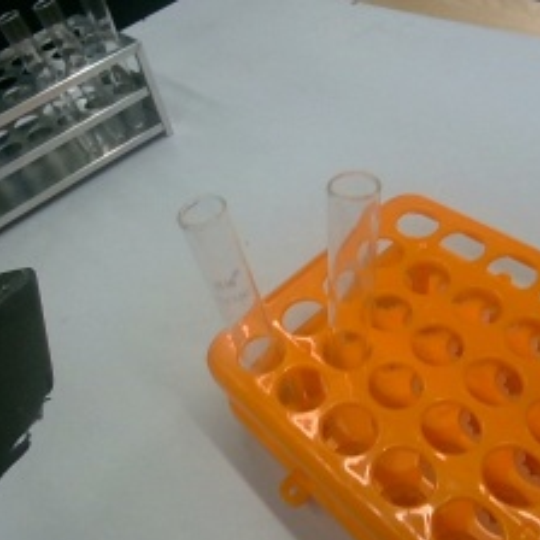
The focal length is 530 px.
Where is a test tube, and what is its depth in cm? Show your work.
Position in the image: (206, 220)
Edge pixels: (212, 291), (253, 276)
Size in the image = √((253 - 212)² + (291 - 276)²) = 44 px
Real size ≈ 1.4 cm
Depth = focal length · real size / size in the image = 530 · 1.4 / 44 = 16.9 cm
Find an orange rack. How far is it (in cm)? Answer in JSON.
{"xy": [425, 427], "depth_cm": 16.8}
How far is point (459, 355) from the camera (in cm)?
18.3
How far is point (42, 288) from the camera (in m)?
0.318
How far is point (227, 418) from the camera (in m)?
0.237
